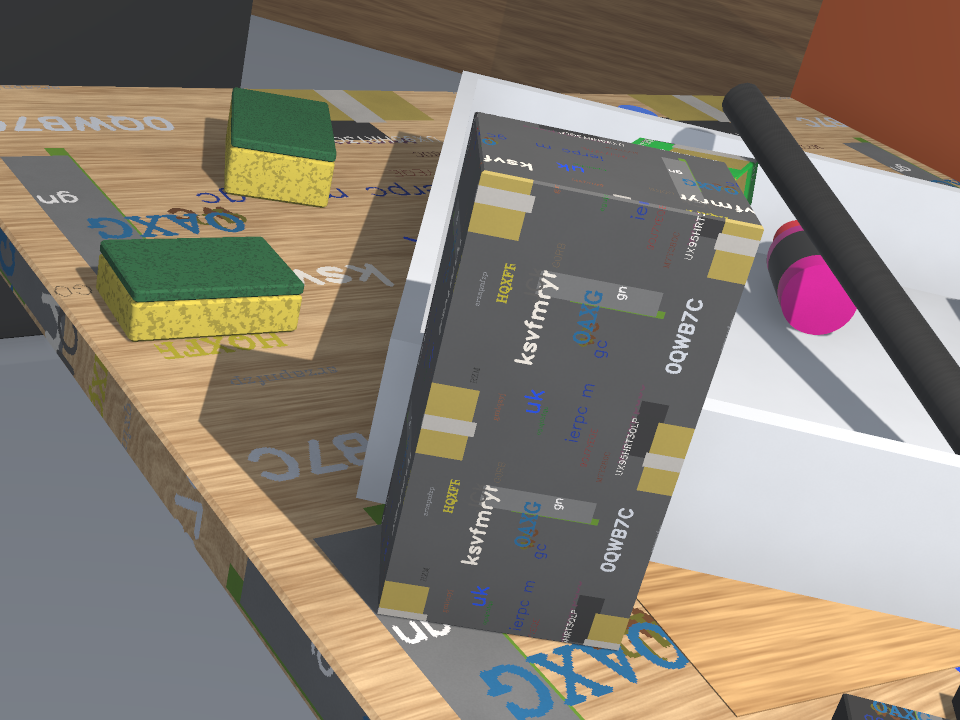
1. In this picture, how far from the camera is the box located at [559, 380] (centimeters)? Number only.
44.0
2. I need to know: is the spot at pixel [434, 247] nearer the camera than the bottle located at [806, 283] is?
yes
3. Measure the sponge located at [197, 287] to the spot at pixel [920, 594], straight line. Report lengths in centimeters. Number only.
34.7
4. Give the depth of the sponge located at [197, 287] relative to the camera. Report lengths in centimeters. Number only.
61.9
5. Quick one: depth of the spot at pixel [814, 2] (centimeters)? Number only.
381.4
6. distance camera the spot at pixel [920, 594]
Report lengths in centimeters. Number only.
55.2
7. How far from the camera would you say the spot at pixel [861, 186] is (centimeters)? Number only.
87.7
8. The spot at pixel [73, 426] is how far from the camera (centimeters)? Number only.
197.0
